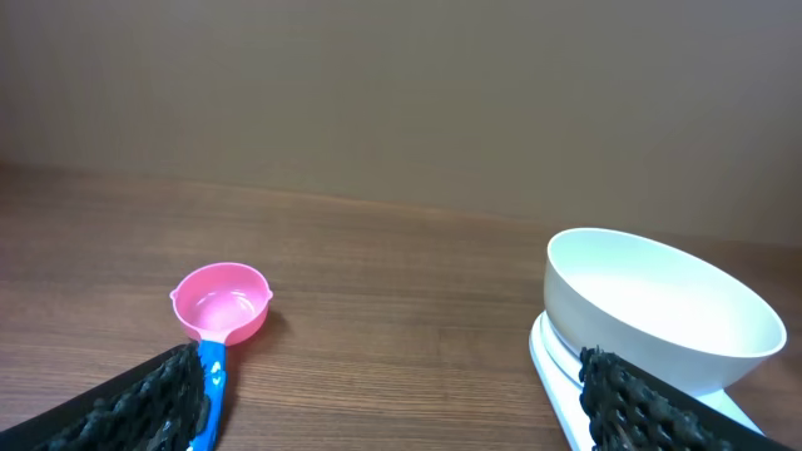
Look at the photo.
OK, so which way does the scoop at (x=221, y=296) need to be slid to line up with the gripper, left or right in this view?
Answer: Right.
Which way must the scoop at (x=221, y=296) move to reach the bowl at (x=642, y=301), left or right?
Answer: Right.
If the robot picked up the scale at (x=558, y=363), which horizontal direction would it need to carry it to reach the scoop at (x=221, y=296)?
Answer: Left.
